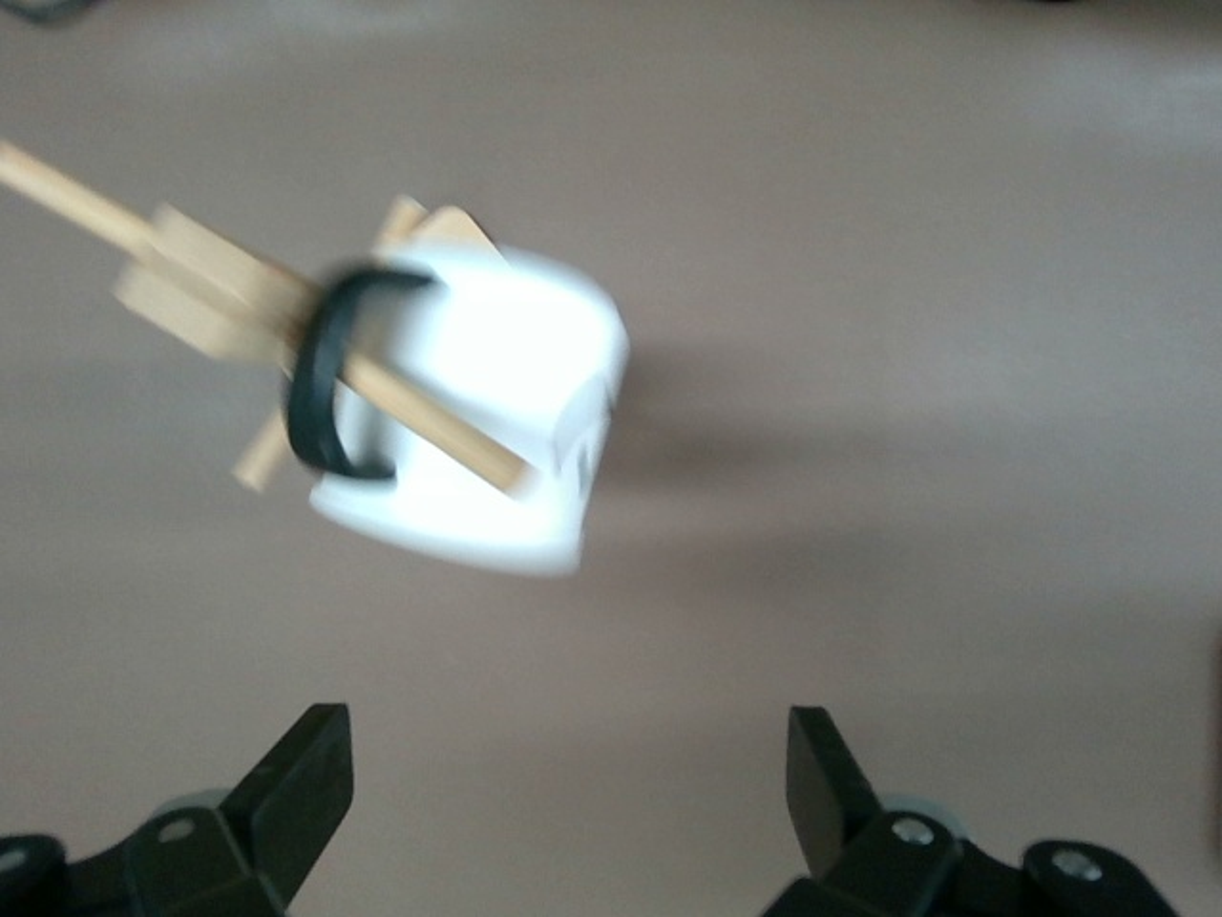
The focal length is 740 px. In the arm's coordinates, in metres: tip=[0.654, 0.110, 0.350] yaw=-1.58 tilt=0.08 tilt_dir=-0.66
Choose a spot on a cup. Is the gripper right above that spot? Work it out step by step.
Cup: at (489, 411)
Where the gripper would land: (579, 543)
Gap right in the picture ≈ -0.023 m
Gap up in the picture ≈ 0.078 m
Picture right, in the arm's axes = (cos(yaw), sin(yaw)) = (cos(-1.58), sin(-1.58)) = (-0.009, -1.000)
Picture up, in the arm's axes = (-sin(yaw), cos(yaw)) = (1.000, -0.009)
Move = gap right * picture right + gap up * picture up = -0.023 * (-0.009, -1.000) + 0.078 * (1.000, -0.009) = (0.078, 0.022) m
Target = tip + move = (0.654, 0.110) + (0.078, 0.022) = (0.732, 0.132) m
Length of the move = sqrt(0.078^2 + 0.022^2) = 0.081 m
Lined up (within 0.02 m)? 0.081 >= 0.02, so no
